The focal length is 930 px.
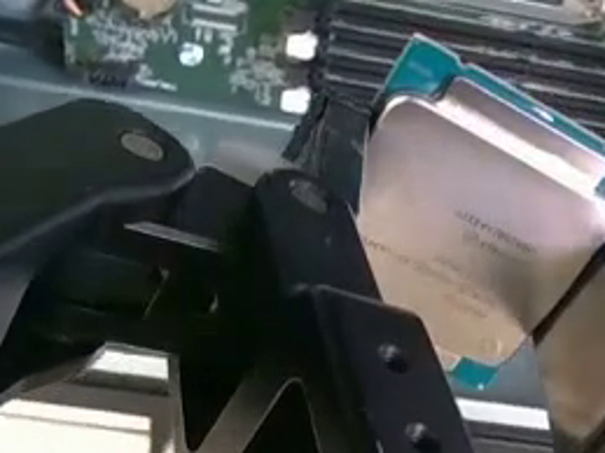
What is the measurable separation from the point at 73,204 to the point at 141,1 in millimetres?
242

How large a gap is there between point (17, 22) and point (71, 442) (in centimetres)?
22.4

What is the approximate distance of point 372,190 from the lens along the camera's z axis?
0.140 metres

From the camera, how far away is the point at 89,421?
0.477 meters

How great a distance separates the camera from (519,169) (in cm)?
13.5

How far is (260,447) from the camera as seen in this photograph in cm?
9.2

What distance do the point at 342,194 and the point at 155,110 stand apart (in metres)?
0.230

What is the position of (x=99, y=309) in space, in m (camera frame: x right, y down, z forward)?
(-0.022, 0.009, 0.104)

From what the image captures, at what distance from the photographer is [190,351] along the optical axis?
4.25 inches

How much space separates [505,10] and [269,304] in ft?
0.781

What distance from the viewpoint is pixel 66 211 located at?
0.093 m

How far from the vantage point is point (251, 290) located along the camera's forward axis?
10.5 centimetres

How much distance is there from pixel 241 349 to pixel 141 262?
0.048 feet

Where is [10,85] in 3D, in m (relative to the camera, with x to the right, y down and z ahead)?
(-0.101, -0.049, 0.342)

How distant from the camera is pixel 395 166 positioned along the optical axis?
0.454 feet

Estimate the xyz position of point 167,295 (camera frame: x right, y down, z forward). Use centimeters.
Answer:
(-1.5, 0.8, 11.0)

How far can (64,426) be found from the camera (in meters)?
0.480

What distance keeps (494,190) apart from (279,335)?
0.055 m
